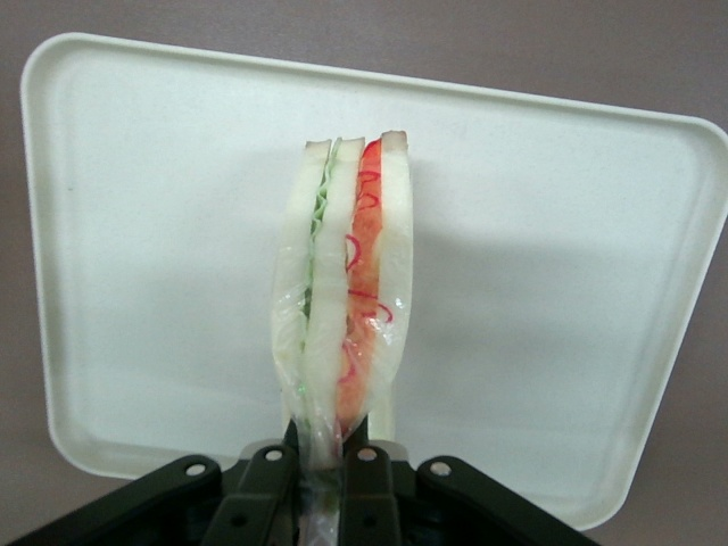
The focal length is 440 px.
pixel of the sandwich = column 341, row 330
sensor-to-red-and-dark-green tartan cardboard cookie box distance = Can't see any red-and-dark-green tartan cardboard cookie box.
